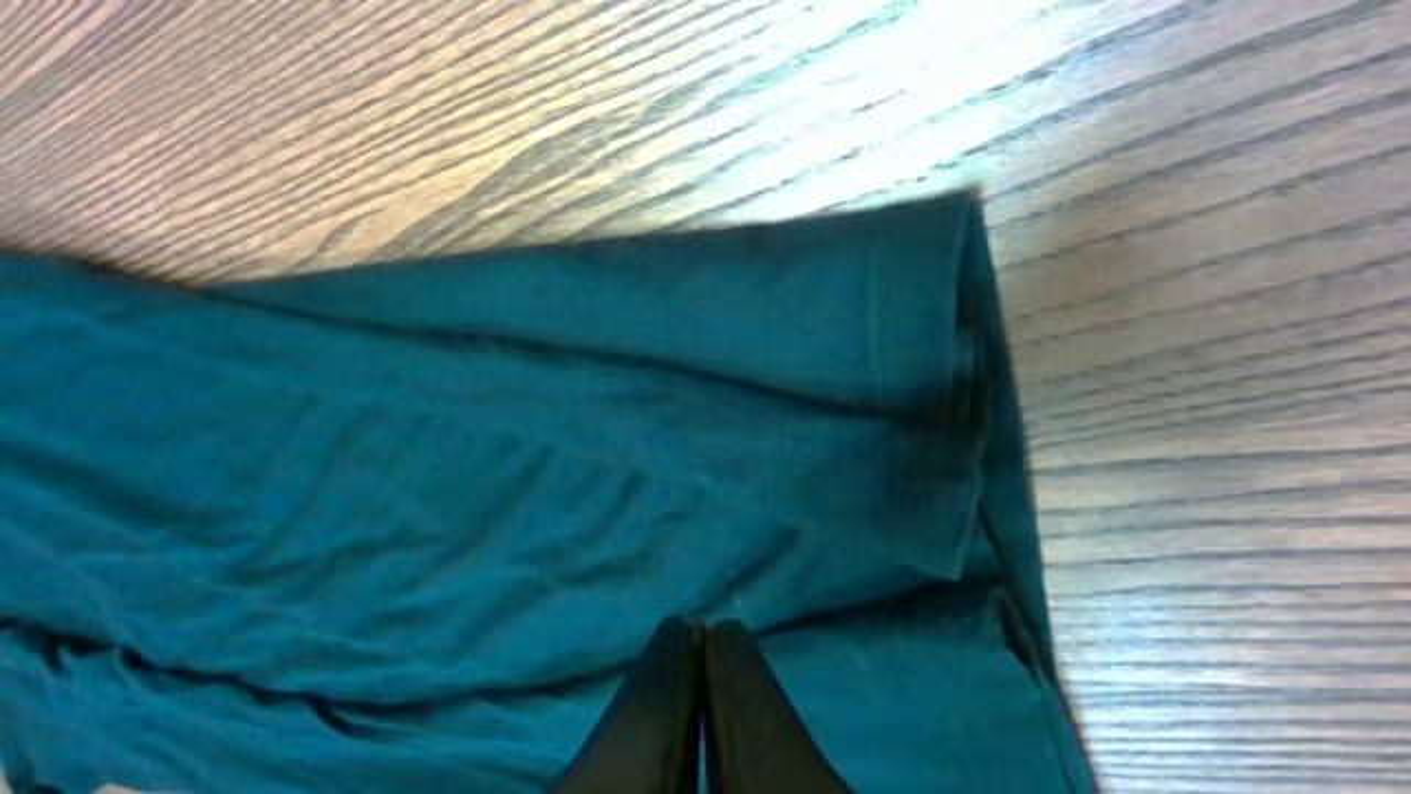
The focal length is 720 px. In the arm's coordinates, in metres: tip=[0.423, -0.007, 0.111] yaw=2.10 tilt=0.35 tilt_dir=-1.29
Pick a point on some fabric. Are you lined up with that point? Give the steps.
Fabric: at (380, 481)
Where the gripper would land: (842, 387)
Offset right in the image ≈ -0.173 m
Offset up in the image ≈ -0.061 m
Image right, in the arm's axes = (cos(yaw), sin(yaw)) = (cos(2.10), sin(2.10)) = (-0.505, 0.863)
Image up, in the arm's axes = (-sin(yaw), cos(yaw)) = (-0.863, -0.505)
Move = offset right × image right + offset up × image up = -0.173 × (-0.505, 0.863) + (-0.061) × (-0.863, -0.505) = (0.140, -0.118) m
Goal = tip + move = (0.423, -0.007) + (0.140, -0.118) = (0.563, -0.125) m
Length of the move = √(0.140² + (-0.118)²) = 0.183 m
Lined up (within 0.02 m)? 0.183 ≥ 0.02, so no
